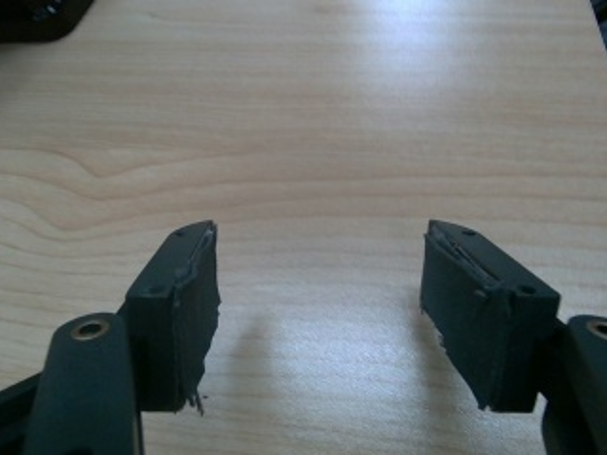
Question: how much further is the spot at 268,194 than the spot at 507,355 from the cam
I need it in cm. Answer in a sentence.
Answer: Measured from the camera, the spot at 268,194 sits behind the spot at 507,355 by 8.0 centimeters.

Question: Which is further off, the spot at 228,418 or the spot at 592,200? Answer in a sentence.
Answer: For the spot at 228,418 versus the spot at 592,200, the deeper object is the spot at 592,200.

Question: Of the spot at 91,218 and the spot at 59,33, which sits deeper in the scene? Answer in a sentence.
Answer: Between the spot at 91,218 and the spot at 59,33, the one lying at greater depth is the spot at 59,33.

